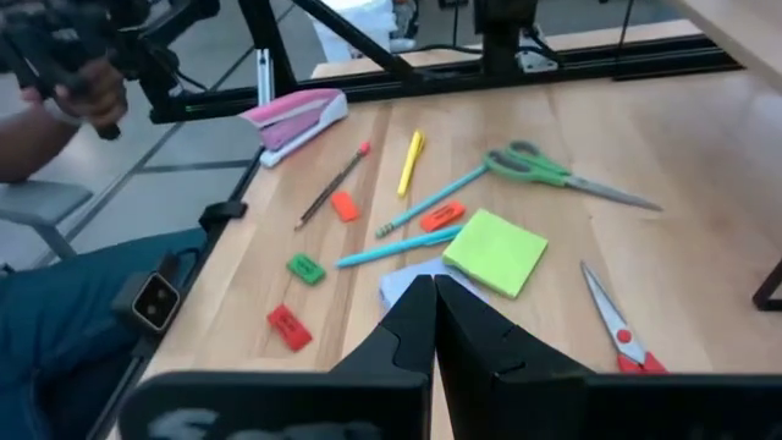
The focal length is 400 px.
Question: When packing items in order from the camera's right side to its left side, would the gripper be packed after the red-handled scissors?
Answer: Yes

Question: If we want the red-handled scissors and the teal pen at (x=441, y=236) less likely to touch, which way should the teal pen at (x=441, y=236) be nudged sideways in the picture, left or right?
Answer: Left

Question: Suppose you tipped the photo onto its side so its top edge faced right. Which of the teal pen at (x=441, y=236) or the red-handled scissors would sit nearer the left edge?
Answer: The red-handled scissors

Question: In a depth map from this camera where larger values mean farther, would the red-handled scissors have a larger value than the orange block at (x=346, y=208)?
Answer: No

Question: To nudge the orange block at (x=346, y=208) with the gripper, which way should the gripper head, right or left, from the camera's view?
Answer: Left

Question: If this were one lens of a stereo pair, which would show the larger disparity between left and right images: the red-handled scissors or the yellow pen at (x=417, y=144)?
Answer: The red-handled scissors

